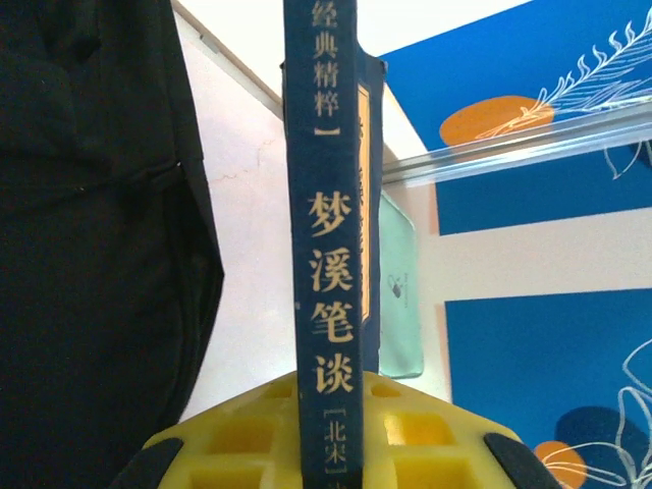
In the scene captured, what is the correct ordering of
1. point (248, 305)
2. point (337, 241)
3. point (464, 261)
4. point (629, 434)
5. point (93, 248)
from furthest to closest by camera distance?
point (464, 261), point (629, 434), point (248, 305), point (93, 248), point (337, 241)

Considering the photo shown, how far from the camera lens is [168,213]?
274mm

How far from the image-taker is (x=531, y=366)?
57.8 cm

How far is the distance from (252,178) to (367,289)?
360 millimetres

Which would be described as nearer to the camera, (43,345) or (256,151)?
(43,345)

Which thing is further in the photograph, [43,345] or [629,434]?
[629,434]

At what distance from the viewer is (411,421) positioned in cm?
7.1

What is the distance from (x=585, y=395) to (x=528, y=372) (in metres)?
0.073

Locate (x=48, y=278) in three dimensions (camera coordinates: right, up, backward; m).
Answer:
(-0.146, -0.019, -0.208)

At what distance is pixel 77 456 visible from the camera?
19.2cm

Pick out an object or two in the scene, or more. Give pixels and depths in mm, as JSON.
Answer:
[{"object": "backpack fabric", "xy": [92, 255], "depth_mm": 229}]

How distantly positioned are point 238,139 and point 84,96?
233 mm

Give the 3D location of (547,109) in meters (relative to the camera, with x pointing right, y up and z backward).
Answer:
(0.316, 0.190, -0.569)

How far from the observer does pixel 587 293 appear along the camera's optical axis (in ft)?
1.865

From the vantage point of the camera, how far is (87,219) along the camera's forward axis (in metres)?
0.222

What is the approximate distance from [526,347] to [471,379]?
3.70 inches

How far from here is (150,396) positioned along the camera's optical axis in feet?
0.758

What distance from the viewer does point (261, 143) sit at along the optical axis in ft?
1.556
